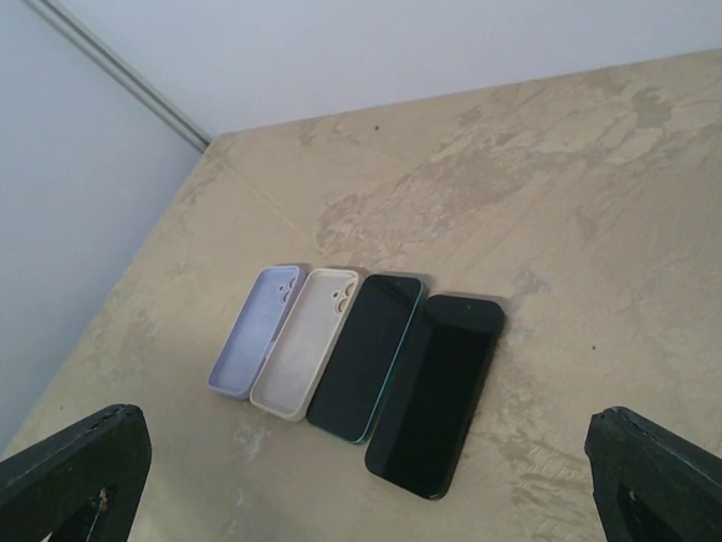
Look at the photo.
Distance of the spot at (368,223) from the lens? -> 52.0 centimetres
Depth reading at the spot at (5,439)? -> 79.8 centimetres
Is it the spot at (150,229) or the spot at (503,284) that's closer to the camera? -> the spot at (503,284)
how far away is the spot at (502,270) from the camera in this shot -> 38.7 centimetres
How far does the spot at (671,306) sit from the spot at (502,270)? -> 12.2 centimetres
